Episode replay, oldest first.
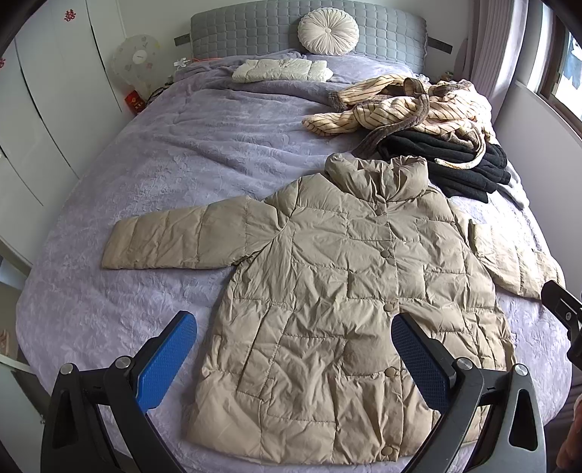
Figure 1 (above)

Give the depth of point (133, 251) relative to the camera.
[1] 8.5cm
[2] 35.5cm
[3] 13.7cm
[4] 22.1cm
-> [2] 35.5cm
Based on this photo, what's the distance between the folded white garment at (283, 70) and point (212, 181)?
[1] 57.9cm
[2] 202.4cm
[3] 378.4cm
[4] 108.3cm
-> [1] 57.9cm
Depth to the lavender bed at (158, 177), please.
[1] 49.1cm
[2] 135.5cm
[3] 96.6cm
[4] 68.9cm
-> [1] 49.1cm
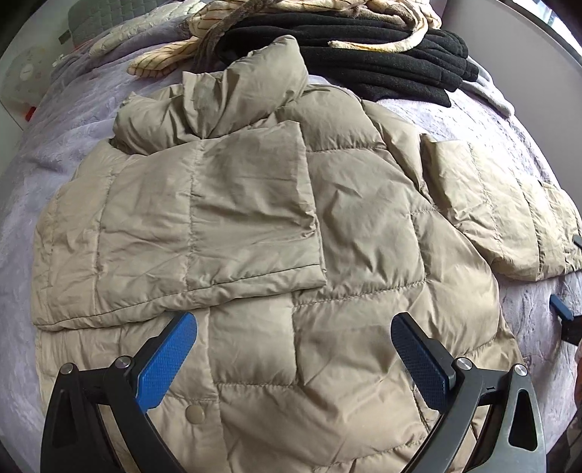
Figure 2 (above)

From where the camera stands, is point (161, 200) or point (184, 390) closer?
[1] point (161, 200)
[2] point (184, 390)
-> [2] point (184, 390)
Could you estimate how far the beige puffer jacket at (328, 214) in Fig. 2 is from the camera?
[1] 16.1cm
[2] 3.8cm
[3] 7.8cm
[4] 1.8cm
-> [1] 16.1cm
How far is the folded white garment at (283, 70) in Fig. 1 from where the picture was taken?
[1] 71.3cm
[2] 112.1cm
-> [1] 71.3cm
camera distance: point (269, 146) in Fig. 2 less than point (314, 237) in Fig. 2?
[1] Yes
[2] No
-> [2] No
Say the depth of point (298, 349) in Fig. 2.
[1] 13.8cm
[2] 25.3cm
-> [1] 13.8cm
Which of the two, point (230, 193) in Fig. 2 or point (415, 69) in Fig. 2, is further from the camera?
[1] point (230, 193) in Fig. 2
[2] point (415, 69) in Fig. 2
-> [2] point (415, 69) in Fig. 2
